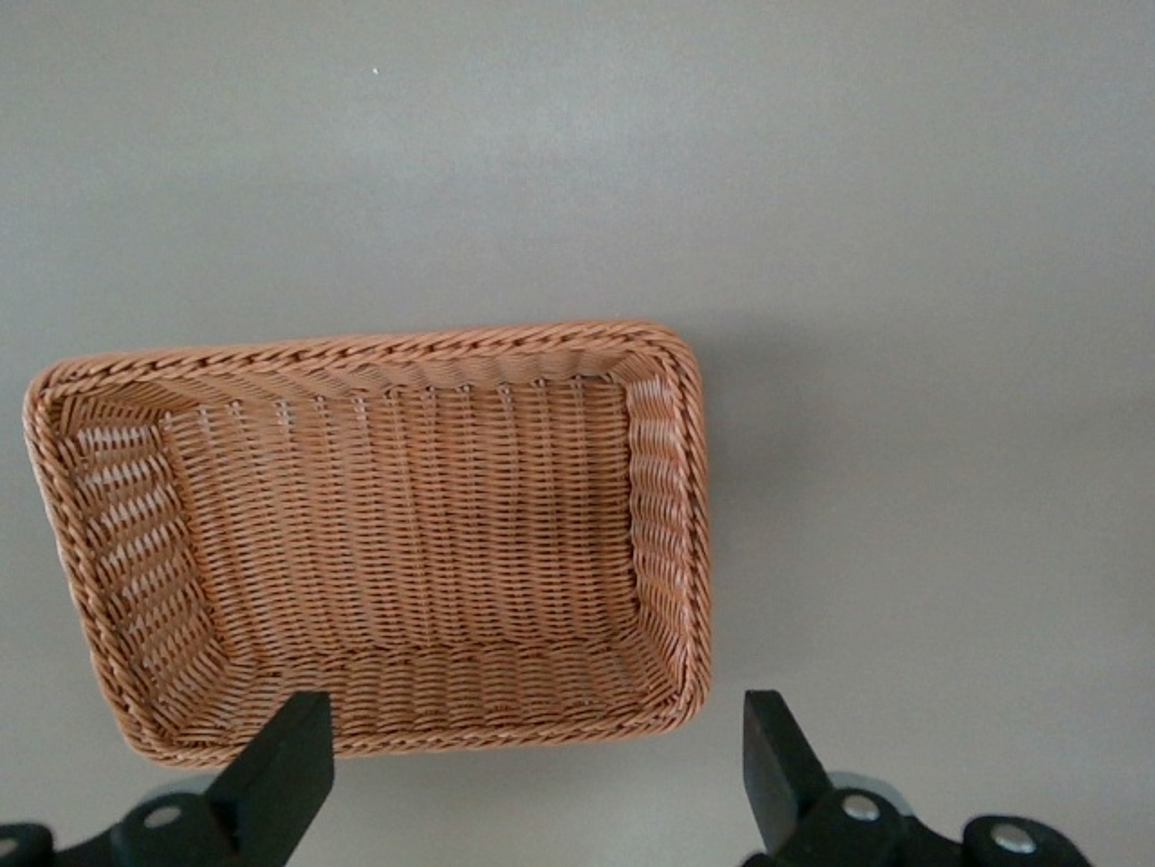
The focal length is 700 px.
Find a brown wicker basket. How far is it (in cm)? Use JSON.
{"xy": [388, 544], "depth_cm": 42.9}
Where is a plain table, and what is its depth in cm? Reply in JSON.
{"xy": [867, 217], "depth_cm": 39.4}
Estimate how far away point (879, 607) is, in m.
0.458
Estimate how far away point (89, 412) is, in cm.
36.2
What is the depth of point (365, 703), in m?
0.421
